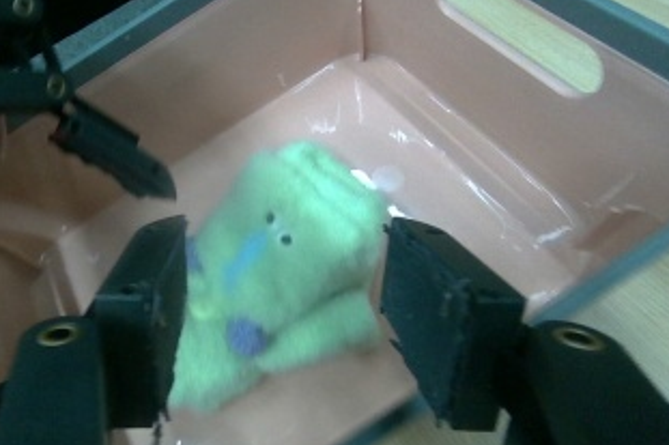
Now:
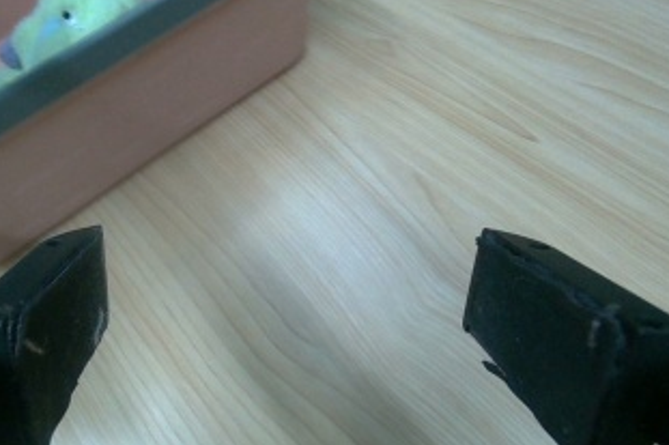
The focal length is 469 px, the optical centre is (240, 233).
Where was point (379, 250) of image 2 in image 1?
out of view
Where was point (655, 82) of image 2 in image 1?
out of view
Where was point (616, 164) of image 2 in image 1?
out of view
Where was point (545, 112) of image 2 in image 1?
out of view
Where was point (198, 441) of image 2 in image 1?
out of view
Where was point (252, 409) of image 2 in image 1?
out of view
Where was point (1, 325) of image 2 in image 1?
on the gripper
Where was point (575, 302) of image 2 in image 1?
on the gripper
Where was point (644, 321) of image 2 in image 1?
on the gripper
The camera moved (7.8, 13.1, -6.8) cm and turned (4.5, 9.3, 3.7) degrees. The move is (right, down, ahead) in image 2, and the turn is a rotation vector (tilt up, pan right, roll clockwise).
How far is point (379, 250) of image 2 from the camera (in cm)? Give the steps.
Match in image 1: out of view, so can't triangulate
Depth: about 21.6 cm
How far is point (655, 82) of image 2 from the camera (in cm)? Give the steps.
Match in image 1: out of view, so can't triangulate
Depth: about 23.9 cm
